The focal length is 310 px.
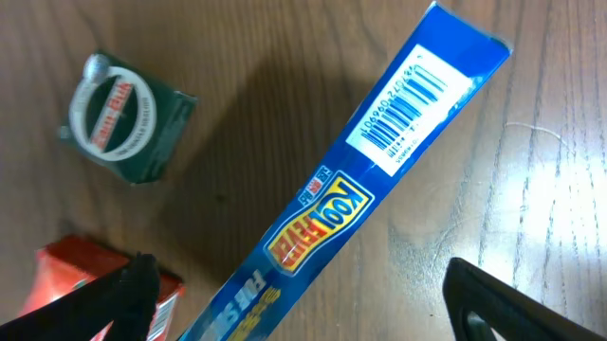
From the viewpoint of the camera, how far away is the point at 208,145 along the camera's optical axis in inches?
7.96

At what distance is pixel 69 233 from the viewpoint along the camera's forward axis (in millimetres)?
220

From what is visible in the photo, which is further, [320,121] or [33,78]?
[33,78]

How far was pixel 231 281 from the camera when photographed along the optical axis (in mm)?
93

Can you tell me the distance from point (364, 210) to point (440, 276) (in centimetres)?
13.0

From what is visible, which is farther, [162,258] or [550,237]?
[162,258]

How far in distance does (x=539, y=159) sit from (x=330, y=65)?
13.3cm

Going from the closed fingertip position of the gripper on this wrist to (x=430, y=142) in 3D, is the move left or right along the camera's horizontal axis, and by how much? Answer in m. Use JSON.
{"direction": "right", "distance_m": 0.036}

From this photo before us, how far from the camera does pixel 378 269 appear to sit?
191 mm

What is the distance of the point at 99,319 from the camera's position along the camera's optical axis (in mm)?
69

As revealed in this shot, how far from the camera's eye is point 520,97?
0.175 metres

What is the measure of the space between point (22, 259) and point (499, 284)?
299 millimetres

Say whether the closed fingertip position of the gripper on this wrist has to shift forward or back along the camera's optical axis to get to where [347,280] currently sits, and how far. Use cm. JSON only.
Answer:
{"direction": "forward", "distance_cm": 9.9}

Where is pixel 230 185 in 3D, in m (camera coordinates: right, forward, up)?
(-0.046, 0.201, -0.010)

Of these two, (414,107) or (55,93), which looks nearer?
(414,107)

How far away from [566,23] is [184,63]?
22.7cm

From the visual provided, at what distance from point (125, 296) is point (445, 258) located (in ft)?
0.562

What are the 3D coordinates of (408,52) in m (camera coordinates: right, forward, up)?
(0.030, 0.086, 0.033)

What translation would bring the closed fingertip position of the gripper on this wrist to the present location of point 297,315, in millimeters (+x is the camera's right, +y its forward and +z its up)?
(-2, 105, -61)

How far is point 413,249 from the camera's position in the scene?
187 millimetres

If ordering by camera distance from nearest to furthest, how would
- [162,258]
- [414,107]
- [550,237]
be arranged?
[414,107] → [550,237] → [162,258]

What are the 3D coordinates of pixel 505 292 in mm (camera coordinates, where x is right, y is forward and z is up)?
(48, 72, -29)

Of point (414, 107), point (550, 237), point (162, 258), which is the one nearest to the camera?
point (414, 107)

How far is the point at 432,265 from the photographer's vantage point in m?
0.186

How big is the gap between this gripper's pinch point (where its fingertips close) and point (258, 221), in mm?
109

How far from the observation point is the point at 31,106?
0.219 m

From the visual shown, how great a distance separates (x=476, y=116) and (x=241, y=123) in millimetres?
142
